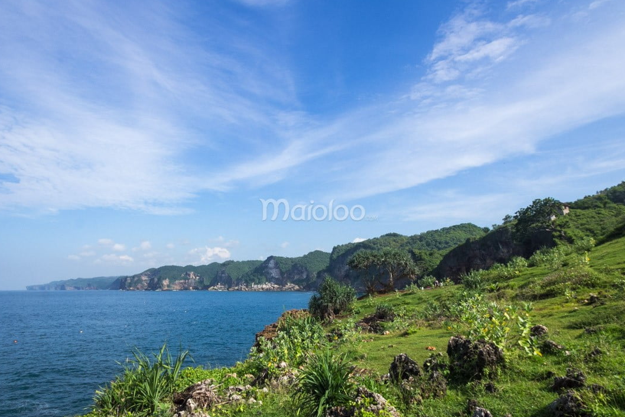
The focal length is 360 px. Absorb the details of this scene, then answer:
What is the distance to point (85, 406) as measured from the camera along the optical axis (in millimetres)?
19887

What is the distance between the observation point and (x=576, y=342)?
34.3 feet

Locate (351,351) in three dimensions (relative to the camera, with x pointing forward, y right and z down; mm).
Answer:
(15623, 1732, 6298)

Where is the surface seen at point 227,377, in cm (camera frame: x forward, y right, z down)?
(1248, -297, 591)

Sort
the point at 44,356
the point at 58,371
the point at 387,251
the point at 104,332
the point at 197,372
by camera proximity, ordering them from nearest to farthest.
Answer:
the point at 197,372 → the point at 58,371 → the point at 44,356 → the point at 104,332 → the point at 387,251

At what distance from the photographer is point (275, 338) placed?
1611 centimetres

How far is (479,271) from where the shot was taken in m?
36.9

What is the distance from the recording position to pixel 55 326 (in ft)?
187

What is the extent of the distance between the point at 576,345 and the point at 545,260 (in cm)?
2602

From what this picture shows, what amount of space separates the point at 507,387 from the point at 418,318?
15.1 meters

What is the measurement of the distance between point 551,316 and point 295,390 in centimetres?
1208

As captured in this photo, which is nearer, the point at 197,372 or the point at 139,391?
the point at 139,391

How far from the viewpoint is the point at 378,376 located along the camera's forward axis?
10.3 m

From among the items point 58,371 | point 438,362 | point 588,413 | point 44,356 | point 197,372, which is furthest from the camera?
point 44,356

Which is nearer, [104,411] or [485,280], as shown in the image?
[104,411]

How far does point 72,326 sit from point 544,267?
214ft

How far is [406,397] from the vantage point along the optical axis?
8529 mm

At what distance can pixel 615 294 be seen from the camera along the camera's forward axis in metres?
15.7

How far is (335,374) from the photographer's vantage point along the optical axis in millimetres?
8414

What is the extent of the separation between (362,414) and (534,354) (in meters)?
5.88

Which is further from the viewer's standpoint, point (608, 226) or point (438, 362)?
point (608, 226)

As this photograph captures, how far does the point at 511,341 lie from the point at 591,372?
8.22 ft

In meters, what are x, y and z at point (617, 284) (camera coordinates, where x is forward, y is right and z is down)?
(17.13, 14.83, 3.74)
